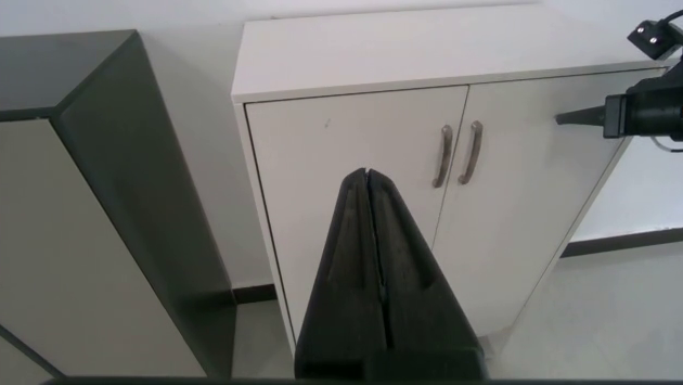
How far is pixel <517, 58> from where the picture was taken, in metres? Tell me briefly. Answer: The distance between the lens and pixel <517, 58> is 0.510 m.
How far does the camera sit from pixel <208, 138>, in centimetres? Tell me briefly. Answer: The camera is separated from pixel <208, 138> by 74.0 cm.
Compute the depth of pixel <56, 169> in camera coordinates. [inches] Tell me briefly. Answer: In camera coordinates, pixel <56, 169> has a depth of 16.5 in.
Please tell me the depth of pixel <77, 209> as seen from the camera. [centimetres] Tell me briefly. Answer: Pixel <77, 209> appears at a camera distance of 45.7 cm.
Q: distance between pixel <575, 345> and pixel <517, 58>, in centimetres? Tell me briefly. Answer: The estimated distance from pixel <517, 58> to pixel <575, 345> is 91.6 cm.
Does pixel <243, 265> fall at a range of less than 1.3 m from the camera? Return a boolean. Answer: true
